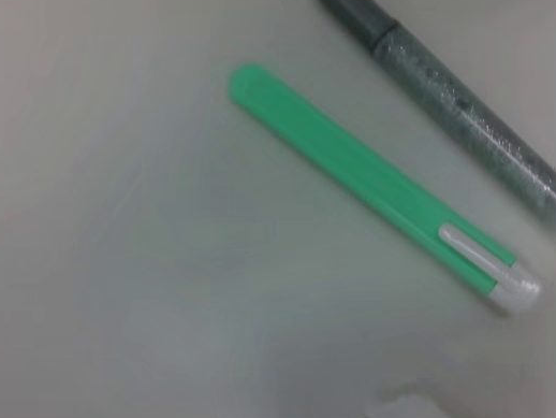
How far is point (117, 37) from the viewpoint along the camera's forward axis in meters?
0.253

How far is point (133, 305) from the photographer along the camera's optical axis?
22.8cm

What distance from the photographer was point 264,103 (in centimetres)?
23.5

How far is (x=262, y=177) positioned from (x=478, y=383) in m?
0.101

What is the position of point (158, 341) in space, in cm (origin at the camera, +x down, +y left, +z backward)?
(4.6, 4.1, -22.5)

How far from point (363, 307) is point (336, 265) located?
17 millimetres

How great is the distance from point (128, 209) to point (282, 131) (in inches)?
2.46

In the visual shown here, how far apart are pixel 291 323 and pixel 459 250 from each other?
61 mm

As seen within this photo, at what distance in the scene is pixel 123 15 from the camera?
0.835 feet

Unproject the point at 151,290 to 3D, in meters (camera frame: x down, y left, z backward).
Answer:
(0.029, 0.044, -0.229)

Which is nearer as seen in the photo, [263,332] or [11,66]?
[263,332]

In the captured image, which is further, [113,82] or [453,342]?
[113,82]

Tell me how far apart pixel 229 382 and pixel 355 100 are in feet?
0.359

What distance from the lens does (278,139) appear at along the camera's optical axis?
0.237 metres

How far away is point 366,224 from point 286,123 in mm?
46

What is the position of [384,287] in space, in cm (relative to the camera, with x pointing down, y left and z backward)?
(2.7, -3.7, -22.2)

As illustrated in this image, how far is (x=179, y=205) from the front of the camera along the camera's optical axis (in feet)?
0.770

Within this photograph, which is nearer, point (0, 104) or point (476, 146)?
point (476, 146)

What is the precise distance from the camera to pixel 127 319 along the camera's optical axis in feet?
0.747

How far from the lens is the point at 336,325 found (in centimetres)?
22.1

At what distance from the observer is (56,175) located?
241mm
